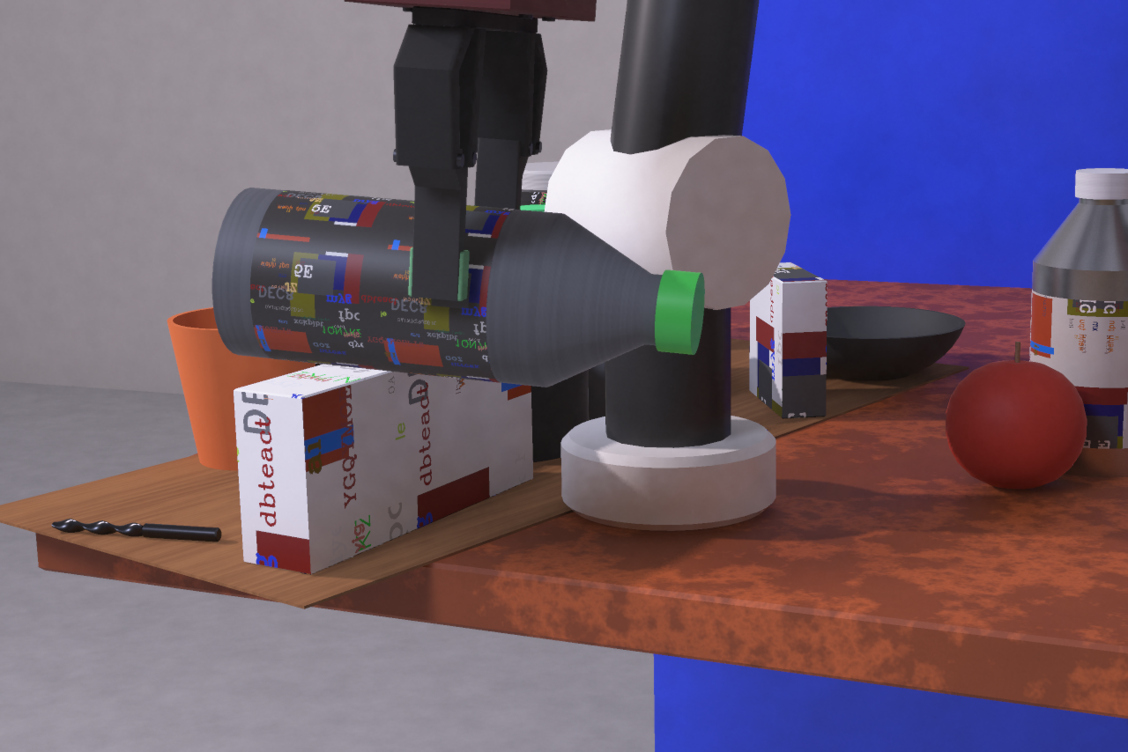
**Question:** What is the distance between the spot at pixel 460,387 and the box at pixel 368,458, measured point to point? Give it in cm.
**Answer:** 7.5 cm.

**Question:** What's the straight distance from the bowl at pixel 886,351 over to the spot at pixel 313,435? Give it in cm.
**Answer:** 46.1 cm.

**Question:** Looking at this photo, what's the depth of the box at pixel 368,458? Give it in cm.
**Answer:** 79.2 cm.

**Question:** Find the distance between the bowl at pixel 886,351 and the camera. Give it in cm.
**Answer:** 109.9 cm.

**Question:** what depth is the spot at pixel 647,527 at
Give it in cm.
**Answer:** 81.8 cm.

**Question:** Tell me the distance between the spot at pixel 208,92 and the spot at pixel 647,527. Give it in cm.
**Answer:** 391.7 cm.

**Question:** From this vantage point, how far off is the spot at pixel 208,92? Give it in cm.
**Answer:** 453.5 cm.

**Question:** What's the distance from my viewpoint to the spot at pixel 597,228? Give it in cm.
**Answer:** 81.6 cm.

